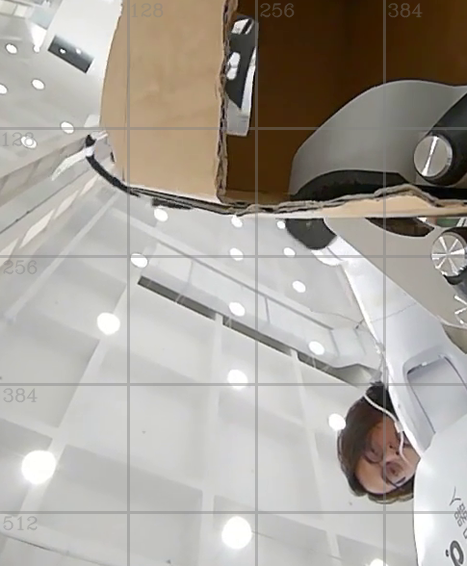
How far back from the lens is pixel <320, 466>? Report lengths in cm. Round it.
~423 cm

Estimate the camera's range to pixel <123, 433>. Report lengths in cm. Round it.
~375 cm

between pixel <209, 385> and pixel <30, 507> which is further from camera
pixel <209, 385>

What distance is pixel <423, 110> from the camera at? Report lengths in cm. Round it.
~9 cm

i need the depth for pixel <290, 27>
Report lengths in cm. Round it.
~23 cm

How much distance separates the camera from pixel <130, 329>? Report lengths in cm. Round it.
~448 cm

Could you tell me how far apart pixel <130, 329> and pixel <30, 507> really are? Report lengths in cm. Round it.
~161 cm

